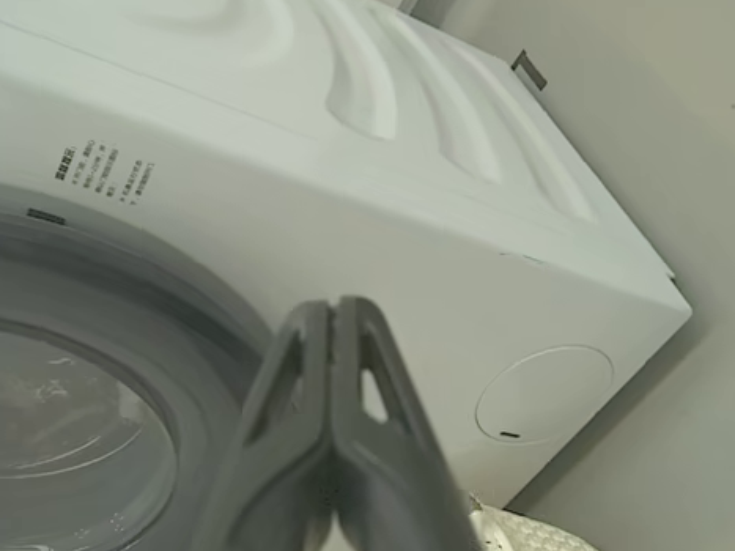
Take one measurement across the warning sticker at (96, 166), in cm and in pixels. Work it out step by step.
Actual size ≈ 4.5 cm
Opposite edges: (62, 154), (148, 186)
Apparent size = √((148 − 62)² + (186 − 154)²) = 92 px
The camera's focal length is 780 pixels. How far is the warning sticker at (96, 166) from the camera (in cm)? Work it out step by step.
Distance from the camera = focal length × actual size / apparent size = 780 × 4.5 / 92 = 38.2 cm
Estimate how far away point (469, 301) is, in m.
0.499
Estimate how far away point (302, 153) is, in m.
0.431
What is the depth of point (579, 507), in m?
0.625
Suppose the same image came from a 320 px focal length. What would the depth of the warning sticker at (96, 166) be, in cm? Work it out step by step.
Distance from the camera = focal length × actual size / apparent size = 320 × 4.5 / 92 = 15.7 cm
